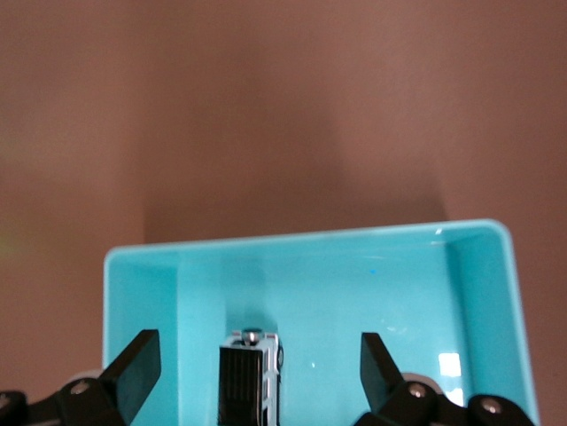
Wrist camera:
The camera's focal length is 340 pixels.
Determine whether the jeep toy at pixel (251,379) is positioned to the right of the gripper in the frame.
no

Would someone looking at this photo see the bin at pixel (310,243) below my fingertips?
no

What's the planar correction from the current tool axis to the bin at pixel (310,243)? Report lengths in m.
right 0.033m and up 0.021m

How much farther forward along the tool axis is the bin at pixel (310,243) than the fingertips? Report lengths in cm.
approximately 12.8cm

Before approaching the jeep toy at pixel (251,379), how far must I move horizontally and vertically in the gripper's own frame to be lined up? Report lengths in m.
left 0.019m and down 0.102m

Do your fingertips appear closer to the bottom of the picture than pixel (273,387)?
no

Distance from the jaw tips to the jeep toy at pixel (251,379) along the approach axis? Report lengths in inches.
approximately 5.0in

